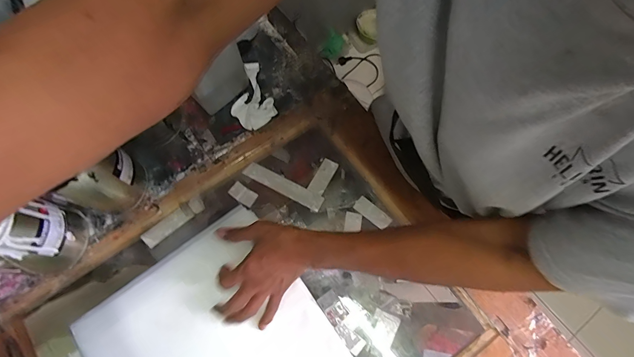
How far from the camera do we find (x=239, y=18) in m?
0.240

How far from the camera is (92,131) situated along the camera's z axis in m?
0.191

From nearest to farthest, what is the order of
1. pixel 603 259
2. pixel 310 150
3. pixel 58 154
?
1. pixel 58 154
2. pixel 603 259
3. pixel 310 150

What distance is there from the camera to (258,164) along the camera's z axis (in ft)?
1.940

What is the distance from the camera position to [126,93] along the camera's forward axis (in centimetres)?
19.9

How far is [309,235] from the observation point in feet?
1.432

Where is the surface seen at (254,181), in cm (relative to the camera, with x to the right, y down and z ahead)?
(-10.5, 0.6, 57.8)

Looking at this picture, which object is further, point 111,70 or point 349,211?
point 349,211

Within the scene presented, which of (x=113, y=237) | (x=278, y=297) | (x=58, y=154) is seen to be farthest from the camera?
(x=113, y=237)

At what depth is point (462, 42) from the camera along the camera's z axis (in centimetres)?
22.8

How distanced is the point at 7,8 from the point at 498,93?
0.626 metres

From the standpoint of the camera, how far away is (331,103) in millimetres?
625

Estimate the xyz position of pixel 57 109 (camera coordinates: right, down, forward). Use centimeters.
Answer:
(-12.9, -3.4, 17.3)

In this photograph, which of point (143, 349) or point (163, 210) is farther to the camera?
point (163, 210)

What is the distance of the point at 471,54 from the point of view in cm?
22.2

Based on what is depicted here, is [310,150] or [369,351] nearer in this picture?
[369,351]

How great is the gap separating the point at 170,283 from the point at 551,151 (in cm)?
50.4

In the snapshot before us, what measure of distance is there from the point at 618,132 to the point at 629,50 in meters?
0.056

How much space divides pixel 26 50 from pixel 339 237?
33.7 centimetres

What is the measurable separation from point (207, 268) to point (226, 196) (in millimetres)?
121

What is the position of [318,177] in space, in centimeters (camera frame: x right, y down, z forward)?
(0.3, -0.1, 57.4)

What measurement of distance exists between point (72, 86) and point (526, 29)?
0.788 feet

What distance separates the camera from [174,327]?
49.5cm
